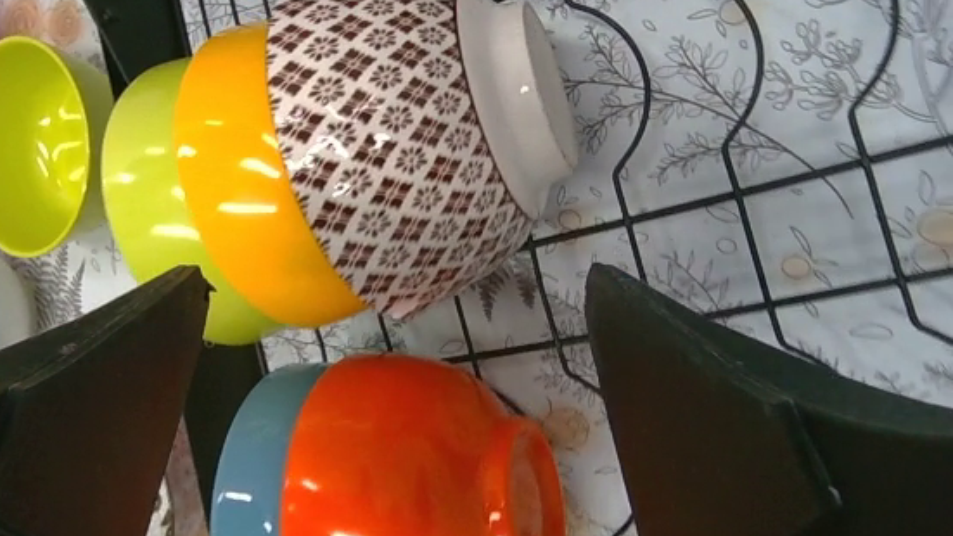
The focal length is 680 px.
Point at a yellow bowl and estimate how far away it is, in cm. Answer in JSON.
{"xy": [239, 194], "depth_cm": 19.4}
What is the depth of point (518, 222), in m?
0.192
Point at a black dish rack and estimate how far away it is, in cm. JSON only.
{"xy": [154, 2], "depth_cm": 30.3}
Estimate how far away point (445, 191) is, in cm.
17.4
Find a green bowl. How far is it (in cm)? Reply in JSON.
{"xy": [37, 106], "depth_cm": 38.6}
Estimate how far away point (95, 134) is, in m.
0.322
